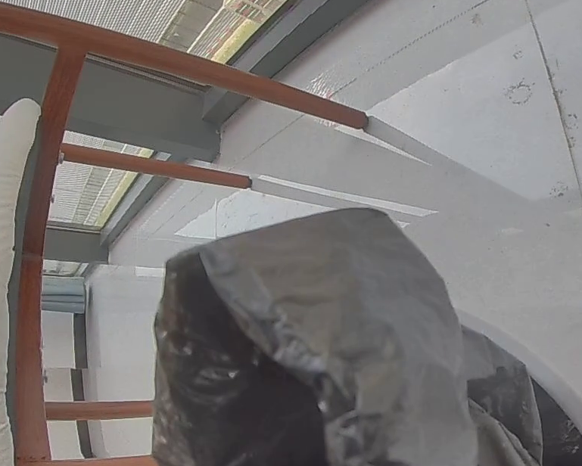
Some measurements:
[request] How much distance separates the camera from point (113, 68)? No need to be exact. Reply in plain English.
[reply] Point (113, 68) lies at roughly 897 mm from the camera.
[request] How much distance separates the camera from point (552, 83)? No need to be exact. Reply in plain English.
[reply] Point (552, 83) lies at roughly 330 mm from the camera.
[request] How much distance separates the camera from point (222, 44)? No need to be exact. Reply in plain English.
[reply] Point (222, 44) lies at roughly 863 mm from the camera.
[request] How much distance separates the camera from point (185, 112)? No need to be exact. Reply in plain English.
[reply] Point (185, 112) lies at roughly 980 mm from the camera.
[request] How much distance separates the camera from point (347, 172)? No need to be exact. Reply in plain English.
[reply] Point (347, 172) lies at roughly 592 mm from the camera.
